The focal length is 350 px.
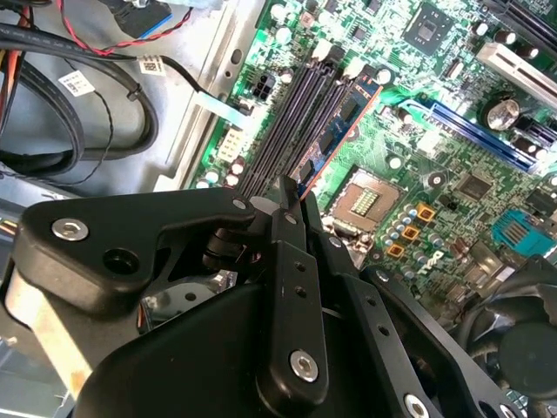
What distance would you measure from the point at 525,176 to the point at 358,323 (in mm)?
238

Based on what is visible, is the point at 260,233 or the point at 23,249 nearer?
the point at 23,249

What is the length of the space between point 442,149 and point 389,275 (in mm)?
152

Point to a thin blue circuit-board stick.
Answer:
[336,139]

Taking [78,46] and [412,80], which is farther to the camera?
[412,80]

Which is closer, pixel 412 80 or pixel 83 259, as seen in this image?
pixel 83 259

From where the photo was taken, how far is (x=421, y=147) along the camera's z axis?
234mm

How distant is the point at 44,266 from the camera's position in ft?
0.204

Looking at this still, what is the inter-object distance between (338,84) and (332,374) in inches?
6.88

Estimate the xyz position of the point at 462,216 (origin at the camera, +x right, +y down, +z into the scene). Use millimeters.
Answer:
(143, 6, 264)

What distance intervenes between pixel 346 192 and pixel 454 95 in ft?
0.302

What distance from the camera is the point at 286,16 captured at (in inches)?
7.57

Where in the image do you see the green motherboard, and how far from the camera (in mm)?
[436,174], 245 mm

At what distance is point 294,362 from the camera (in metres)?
0.062

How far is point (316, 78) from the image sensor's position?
204 mm

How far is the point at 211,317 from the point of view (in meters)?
0.072

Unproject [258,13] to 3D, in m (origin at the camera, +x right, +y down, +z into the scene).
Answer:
(-0.011, -0.114, 0.199)

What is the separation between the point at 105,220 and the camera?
75 mm

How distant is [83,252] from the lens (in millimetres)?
64
